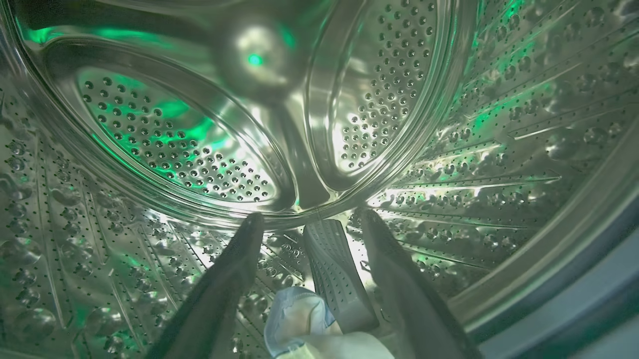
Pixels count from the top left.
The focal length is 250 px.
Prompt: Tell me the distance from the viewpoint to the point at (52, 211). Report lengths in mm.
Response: 222

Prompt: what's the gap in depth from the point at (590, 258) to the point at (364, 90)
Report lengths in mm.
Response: 211

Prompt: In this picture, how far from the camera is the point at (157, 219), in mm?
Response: 311

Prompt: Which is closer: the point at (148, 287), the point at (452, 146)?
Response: point at (148, 287)

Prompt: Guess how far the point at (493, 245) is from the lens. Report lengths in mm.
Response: 217

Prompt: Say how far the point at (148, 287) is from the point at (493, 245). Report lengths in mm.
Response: 338

